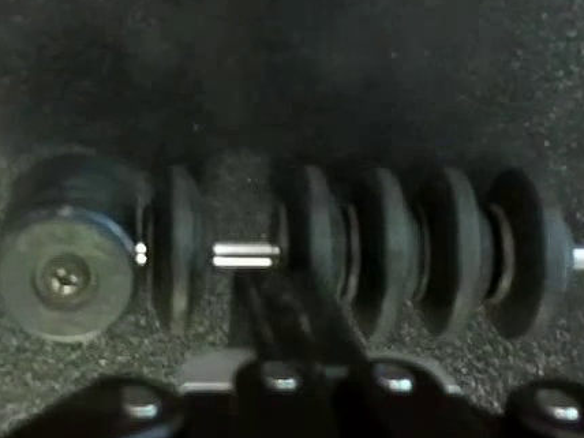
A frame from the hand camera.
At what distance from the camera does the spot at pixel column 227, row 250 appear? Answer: Somewhere near 19.1 cm.
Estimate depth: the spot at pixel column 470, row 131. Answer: The spot at pixel column 470, row 131 sits about 20.6 cm away.
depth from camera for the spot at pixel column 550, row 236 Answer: The depth is 18.6 cm.
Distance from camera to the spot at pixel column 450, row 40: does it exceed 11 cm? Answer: yes
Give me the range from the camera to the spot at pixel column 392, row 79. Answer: Approximately 19.9 cm.
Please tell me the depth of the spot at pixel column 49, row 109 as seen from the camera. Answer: Looks like 19.0 cm.
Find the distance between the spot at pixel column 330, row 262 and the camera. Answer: I'd say 17.6 cm.
